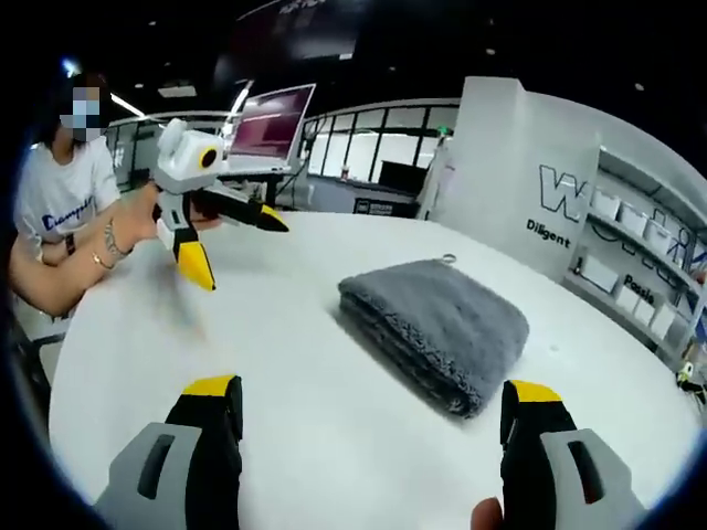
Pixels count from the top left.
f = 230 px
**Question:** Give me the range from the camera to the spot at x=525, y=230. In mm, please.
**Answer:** I'd estimate 2020 mm.

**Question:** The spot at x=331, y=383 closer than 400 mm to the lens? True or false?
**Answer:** True.

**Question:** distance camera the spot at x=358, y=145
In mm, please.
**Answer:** 4362 mm, roughly.

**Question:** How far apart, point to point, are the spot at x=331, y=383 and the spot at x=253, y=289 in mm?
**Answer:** About 160 mm, straight-line.

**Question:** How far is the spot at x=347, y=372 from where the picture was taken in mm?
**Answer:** The camera is 186 mm from the spot at x=347, y=372.

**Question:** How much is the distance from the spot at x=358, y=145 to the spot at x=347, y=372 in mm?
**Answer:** It comes to 5040 mm.

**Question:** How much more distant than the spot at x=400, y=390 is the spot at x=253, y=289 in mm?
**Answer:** The spot at x=253, y=289 is 85 mm farther back.

